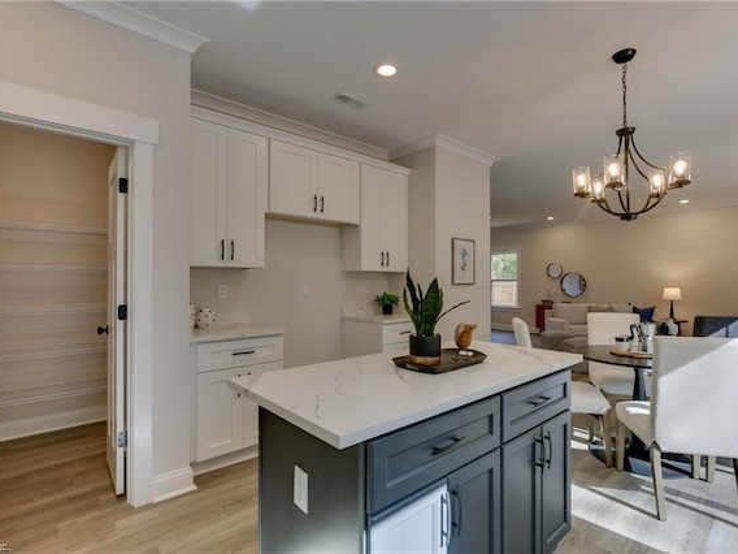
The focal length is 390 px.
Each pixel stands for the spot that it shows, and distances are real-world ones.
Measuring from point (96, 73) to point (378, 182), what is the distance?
94.1 inches

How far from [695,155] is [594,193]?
2.59m

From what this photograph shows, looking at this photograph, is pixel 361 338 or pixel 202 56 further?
pixel 361 338

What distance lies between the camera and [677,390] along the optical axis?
210 centimetres

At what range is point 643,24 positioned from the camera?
2137 mm

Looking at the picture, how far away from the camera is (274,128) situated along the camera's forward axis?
3.45 metres

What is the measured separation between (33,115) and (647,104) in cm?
410

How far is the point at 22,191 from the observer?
3369 millimetres

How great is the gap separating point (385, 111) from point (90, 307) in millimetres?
3143

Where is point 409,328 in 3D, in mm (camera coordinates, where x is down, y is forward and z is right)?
(506, 3867, 406)

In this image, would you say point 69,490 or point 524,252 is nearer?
point 69,490

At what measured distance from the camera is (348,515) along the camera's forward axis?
109 cm

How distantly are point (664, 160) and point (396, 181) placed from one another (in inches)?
126

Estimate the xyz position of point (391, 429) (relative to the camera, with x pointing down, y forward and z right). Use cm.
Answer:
(43, 110, 6)

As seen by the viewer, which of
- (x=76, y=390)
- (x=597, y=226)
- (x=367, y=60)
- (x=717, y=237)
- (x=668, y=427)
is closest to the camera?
(x=668, y=427)

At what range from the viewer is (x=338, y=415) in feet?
3.71

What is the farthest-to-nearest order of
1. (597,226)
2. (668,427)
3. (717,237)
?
(597,226) > (717,237) > (668,427)

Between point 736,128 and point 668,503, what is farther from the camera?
point 736,128

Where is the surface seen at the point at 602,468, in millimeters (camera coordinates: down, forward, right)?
(1335, 2707, 1626)

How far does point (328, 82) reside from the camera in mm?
2884

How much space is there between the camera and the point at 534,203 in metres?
7.13

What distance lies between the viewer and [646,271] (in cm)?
789

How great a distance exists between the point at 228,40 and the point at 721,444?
11.9 ft
